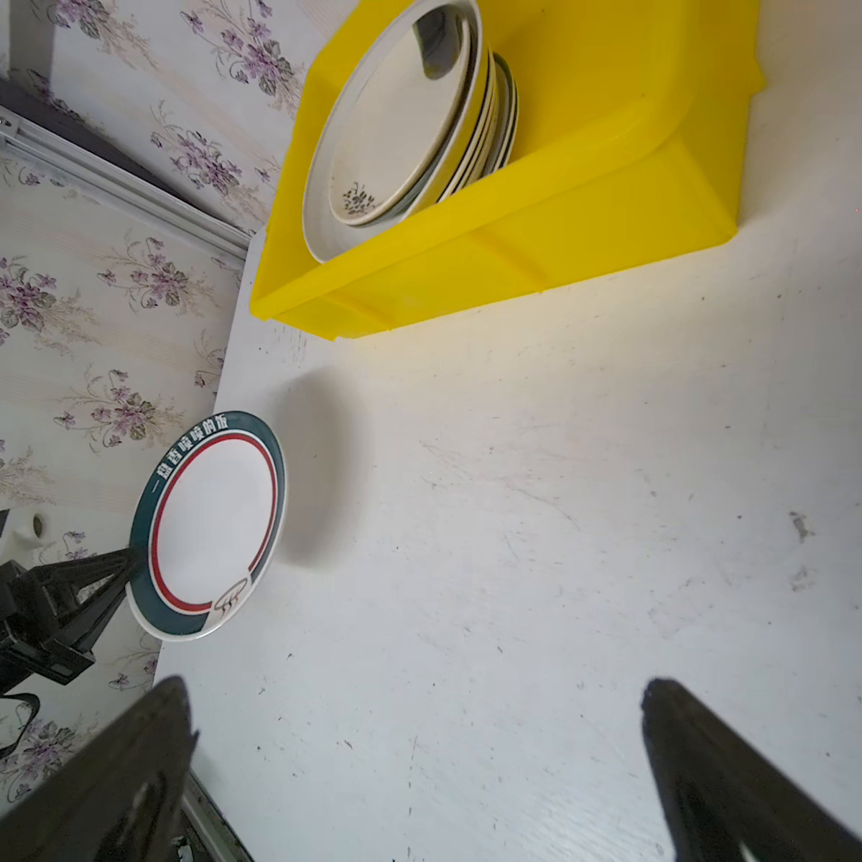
1. Is the yellow plastic bin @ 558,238 leftward or rightward of the gripper?
right
2. Is the plate @ 209,513 leftward or rightward of the gripper?
left
3. How far to go forward till I'm level with the yellow plastic bin?
~180 mm
4. Report the distance the plate @ 209,513 lies ahead of the fingertips along the gripper's heading.
~285 mm
